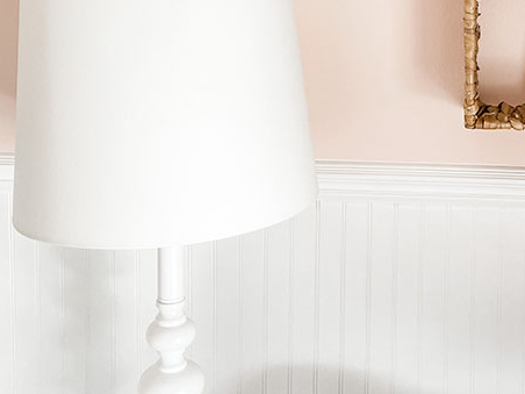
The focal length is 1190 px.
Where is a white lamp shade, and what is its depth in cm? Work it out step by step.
Pixel: (158, 109)
Opposite edges: (16, 137), (300, 79)
Span in pixels = sqrt((300 - 16)^2 + (137 - 79)^2) = 290 px
Physical span ≈ 33.8 cm
Distance from the camera = focal length * physical span / span in pixels = 1190 * 33.8 / 290 = 138.7 cm
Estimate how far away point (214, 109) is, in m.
1.411
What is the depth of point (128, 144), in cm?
138.2
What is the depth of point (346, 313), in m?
1.784
